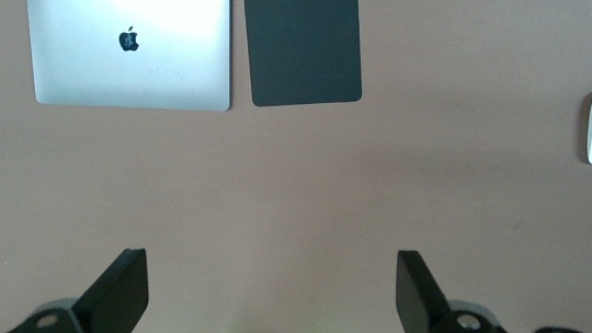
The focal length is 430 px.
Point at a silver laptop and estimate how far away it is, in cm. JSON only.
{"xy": [127, 35], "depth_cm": 62.9}
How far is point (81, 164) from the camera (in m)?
0.678
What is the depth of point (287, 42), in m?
0.625
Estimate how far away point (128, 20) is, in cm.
62.5
